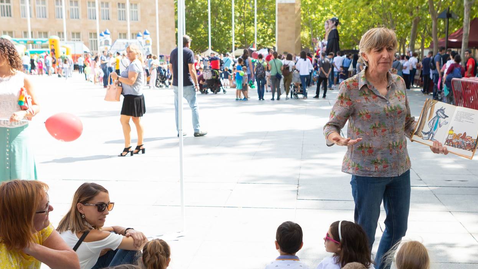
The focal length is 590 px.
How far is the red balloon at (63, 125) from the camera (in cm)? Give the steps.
Edges: (45, 127), (83, 127)
Physical span ≈ 36.8 cm
Apparent span = 83 − 45 = 38 px
Depth = focal length × physical span ÷ apparent span = 590 × 36.8 ÷ 38 = 571.4 cm
